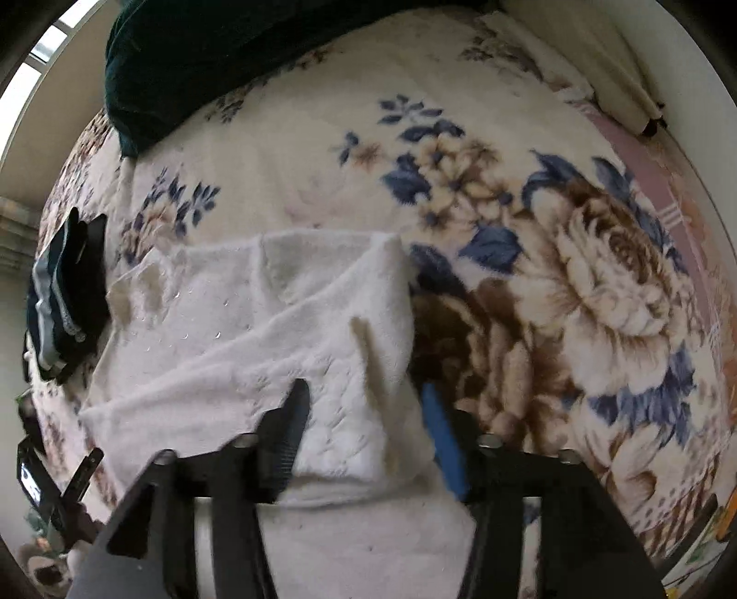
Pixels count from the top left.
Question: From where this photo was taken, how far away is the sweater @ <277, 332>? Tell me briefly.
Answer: 221 millimeters.

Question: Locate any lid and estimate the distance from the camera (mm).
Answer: I can't find the lid in this picture.

